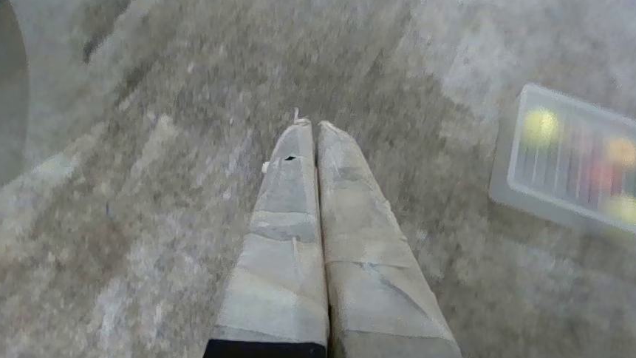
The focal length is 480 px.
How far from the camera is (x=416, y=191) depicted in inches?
29.74

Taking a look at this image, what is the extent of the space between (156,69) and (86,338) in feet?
1.354

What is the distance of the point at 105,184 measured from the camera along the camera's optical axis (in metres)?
0.671

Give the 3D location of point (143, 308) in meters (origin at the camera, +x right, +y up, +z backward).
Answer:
(-0.235, -0.174, -0.627)

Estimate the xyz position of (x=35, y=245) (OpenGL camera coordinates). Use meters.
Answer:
(-0.391, -0.092, -0.627)

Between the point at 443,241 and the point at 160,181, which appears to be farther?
the point at 443,241

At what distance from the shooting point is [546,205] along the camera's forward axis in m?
0.733

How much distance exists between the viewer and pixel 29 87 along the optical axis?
2.296 feet

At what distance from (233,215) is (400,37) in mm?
433

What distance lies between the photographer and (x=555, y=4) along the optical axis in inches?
37.03

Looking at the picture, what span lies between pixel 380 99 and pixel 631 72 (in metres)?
0.474

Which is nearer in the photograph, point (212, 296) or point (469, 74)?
point (212, 296)

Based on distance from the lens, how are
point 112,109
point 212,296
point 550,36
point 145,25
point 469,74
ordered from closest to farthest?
point 212,296, point 112,109, point 145,25, point 469,74, point 550,36

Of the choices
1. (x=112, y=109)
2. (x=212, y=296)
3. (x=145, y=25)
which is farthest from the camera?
(x=145, y=25)

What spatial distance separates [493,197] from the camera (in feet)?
2.547

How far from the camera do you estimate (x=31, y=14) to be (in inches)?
29.23

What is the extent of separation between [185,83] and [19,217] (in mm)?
314

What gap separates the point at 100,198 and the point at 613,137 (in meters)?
0.779

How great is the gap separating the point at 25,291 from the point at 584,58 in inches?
38.75

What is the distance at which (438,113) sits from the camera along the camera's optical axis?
0.810m

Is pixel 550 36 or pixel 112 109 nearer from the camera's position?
pixel 112 109

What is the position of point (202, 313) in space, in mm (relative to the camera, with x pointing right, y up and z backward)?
(-158, -182, -639)

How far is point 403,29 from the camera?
0.859m
